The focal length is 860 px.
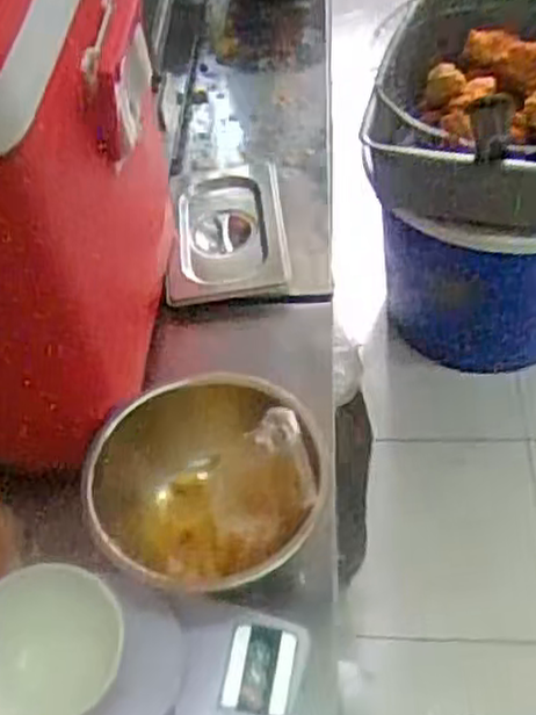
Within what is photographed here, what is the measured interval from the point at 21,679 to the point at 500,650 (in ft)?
3.40

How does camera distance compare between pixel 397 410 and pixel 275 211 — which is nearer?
pixel 275 211

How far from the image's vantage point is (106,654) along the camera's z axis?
53.8 cm

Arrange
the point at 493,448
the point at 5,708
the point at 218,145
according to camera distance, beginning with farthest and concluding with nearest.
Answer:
1. the point at 493,448
2. the point at 218,145
3. the point at 5,708

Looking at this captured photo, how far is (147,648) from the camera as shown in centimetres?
54.7

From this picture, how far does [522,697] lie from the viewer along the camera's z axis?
1.31m

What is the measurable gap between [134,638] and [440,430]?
116.4 centimetres

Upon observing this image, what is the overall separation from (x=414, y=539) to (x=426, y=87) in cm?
74.8

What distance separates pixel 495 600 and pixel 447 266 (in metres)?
0.60

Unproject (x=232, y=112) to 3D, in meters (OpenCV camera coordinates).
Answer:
(-0.040, -0.264, 0.954)

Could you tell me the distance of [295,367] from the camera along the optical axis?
813 mm

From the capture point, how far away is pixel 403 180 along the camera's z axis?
1282 mm

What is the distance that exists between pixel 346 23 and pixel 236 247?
1829 mm

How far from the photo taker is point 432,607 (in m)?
1.43

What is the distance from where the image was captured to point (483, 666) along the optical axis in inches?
52.93

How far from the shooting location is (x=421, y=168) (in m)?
1.28

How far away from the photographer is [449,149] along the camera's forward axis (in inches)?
51.10

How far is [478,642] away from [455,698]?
0.10 meters

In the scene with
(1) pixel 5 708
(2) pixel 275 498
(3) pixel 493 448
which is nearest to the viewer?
(1) pixel 5 708

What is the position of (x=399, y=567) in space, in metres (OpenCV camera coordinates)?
(0.228, 0.364, 1.475)

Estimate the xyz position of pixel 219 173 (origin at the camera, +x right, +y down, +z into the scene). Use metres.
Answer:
(-0.049, -0.184, 0.882)

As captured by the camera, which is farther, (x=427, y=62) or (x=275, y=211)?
(x=427, y=62)

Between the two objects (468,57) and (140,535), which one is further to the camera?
(468,57)
